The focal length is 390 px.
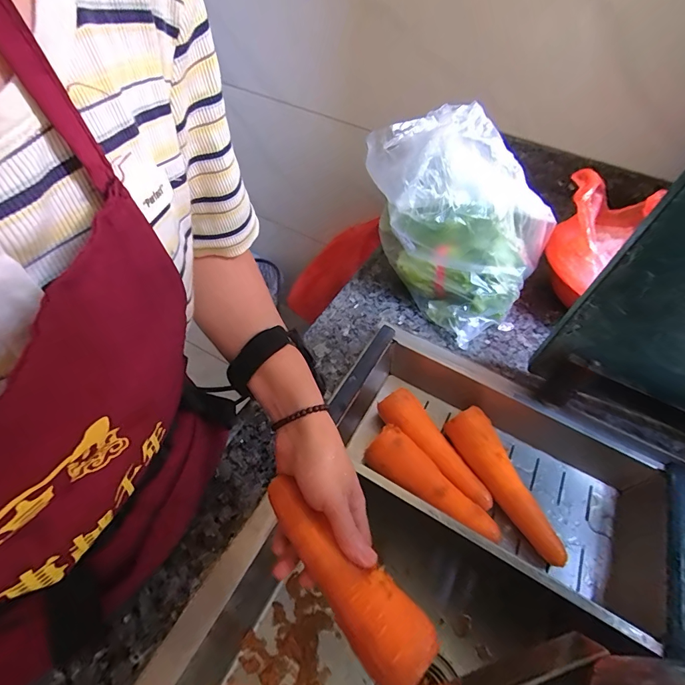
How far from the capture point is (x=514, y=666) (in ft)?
1.689

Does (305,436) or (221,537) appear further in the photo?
(221,537)

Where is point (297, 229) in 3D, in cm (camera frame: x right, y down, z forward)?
(-14.1, -35.4, 120.4)

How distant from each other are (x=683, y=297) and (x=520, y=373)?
20.4cm

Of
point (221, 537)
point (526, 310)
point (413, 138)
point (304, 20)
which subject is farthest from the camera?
point (304, 20)

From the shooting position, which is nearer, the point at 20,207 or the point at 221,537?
the point at 20,207

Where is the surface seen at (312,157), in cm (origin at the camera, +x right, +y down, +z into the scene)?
(-8.7, -54.1, 111.8)

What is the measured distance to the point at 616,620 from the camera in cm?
36.6

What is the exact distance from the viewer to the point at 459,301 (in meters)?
0.544

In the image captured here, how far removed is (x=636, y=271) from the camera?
35.1 cm

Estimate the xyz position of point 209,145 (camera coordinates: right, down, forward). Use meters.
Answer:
(-0.092, -0.136, 0.264)

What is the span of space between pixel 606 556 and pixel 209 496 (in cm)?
43.9

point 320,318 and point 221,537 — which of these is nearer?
point 221,537

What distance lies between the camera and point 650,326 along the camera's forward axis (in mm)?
388

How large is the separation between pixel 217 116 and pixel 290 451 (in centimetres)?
25.1

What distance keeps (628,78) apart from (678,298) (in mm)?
549

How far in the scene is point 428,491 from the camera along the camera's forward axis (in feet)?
1.429

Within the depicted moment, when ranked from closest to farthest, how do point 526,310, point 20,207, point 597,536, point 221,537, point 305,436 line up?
point 20,207 < point 305,436 < point 221,537 < point 597,536 < point 526,310

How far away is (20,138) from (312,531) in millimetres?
293

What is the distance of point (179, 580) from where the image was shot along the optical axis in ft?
1.164

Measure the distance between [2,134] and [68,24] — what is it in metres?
0.053

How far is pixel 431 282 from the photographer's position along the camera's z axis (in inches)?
21.67

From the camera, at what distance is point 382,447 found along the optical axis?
457mm
